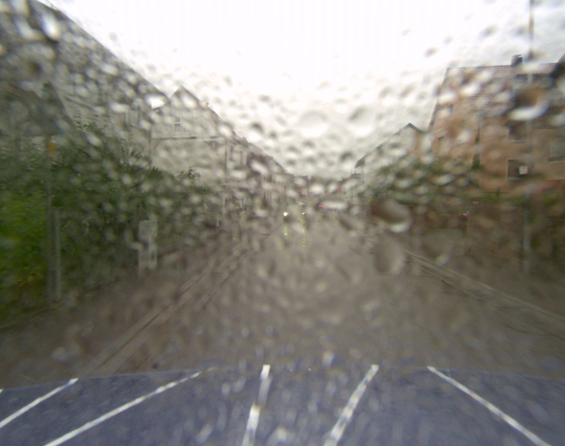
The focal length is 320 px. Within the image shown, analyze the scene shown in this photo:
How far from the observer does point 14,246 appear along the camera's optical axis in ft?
12.8

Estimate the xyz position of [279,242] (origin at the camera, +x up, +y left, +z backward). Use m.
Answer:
(-0.76, 0.21, -13.01)

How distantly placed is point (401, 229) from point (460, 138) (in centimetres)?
1597

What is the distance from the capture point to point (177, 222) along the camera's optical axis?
11.5 m

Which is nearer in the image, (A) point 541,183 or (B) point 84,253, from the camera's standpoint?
(B) point 84,253

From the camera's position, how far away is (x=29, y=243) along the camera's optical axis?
4.07m

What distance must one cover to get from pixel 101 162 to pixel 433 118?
32.2m

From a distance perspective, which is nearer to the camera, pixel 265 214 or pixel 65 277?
pixel 65 277

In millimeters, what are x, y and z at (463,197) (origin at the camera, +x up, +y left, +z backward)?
(1417, -9683, -17836)

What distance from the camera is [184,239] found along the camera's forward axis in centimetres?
991

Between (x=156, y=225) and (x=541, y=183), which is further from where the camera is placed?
(x=541, y=183)

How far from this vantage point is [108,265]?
6.82m

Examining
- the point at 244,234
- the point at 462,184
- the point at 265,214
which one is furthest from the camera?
the point at 265,214

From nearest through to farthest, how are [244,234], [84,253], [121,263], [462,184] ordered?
1. [84,253]
2. [121,263]
3. [244,234]
4. [462,184]

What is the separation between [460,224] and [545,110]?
6946 mm

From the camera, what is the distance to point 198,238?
11.0m

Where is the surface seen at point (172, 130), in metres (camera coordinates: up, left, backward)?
(7.27, 8.81, -24.52)

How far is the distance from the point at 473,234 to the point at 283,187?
44.1m

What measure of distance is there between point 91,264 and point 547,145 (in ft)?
68.9

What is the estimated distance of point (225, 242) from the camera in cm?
1327

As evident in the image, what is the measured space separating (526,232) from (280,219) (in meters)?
21.5

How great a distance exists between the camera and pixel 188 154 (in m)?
24.4

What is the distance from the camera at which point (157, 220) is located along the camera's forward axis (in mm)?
7282
